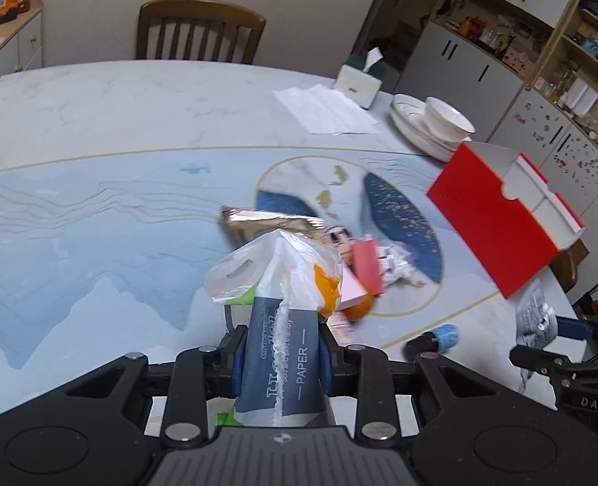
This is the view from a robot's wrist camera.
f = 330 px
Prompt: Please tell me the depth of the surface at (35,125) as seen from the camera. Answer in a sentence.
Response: The surface at (35,125) appears at a camera distance of 32.6 cm.

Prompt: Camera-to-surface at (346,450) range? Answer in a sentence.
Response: The surface at (346,450) has a depth from the camera of 5.4 cm.

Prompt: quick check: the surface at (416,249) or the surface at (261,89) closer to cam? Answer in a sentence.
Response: Of the surface at (416,249) and the surface at (261,89), the one in front from the camera's view is the surface at (416,249).

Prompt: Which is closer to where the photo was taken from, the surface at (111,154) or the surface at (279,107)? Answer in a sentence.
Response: In the comparison between the surface at (111,154) and the surface at (279,107), the closer to the camera is the surface at (111,154).

